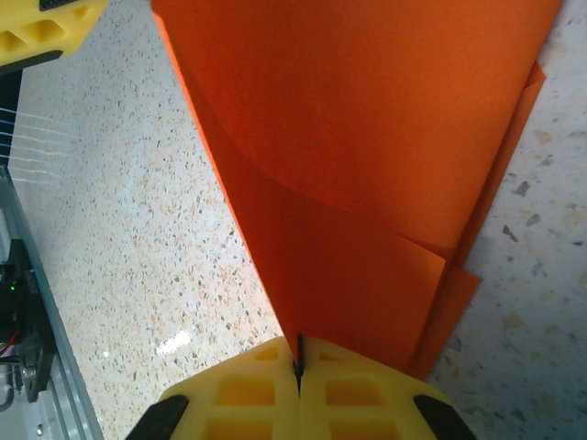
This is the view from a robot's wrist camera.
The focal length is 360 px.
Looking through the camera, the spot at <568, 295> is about 7 cm away.
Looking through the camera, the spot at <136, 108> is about 22 cm away.
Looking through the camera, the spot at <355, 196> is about 10 cm away.
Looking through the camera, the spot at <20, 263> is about 39 cm away.
